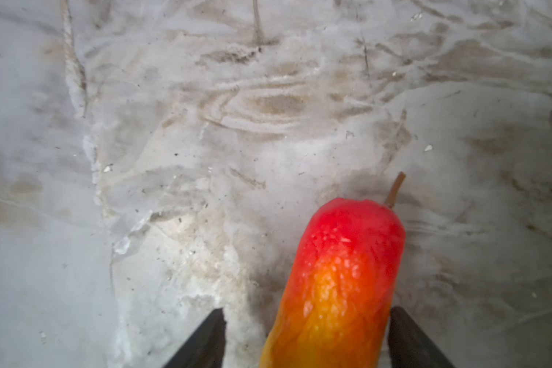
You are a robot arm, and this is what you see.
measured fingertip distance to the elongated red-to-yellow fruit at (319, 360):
1.9 cm
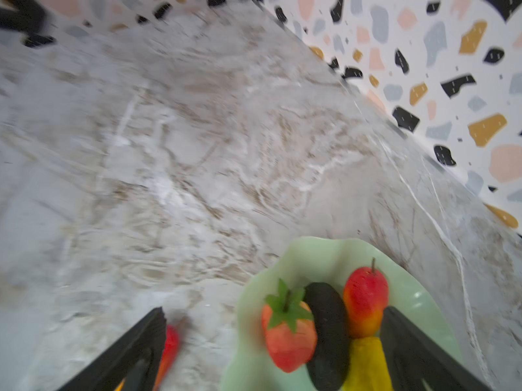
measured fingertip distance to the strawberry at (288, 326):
10.9 cm
